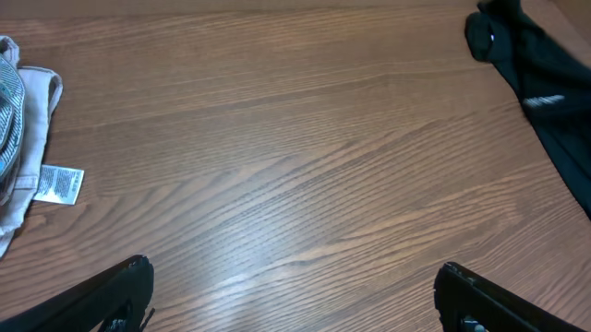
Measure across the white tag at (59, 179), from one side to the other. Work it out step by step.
True span ≈ 3.6 cm
Edges: (56, 202), (61, 167)
Apparent span = √((61 - 56)² + (202 - 167)²) = 35 px
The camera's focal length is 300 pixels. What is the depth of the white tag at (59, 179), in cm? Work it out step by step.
Depth = focal length × true span / apparent span = 300 × 3.6 / 35 = 30.9 cm
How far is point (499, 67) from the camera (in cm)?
59.9
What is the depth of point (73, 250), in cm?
28.7
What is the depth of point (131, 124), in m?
0.351
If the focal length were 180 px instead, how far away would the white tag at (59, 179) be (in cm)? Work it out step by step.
Depth = focal length × true span / apparent span = 180 × 3.6 / 35 = 18.5 cm
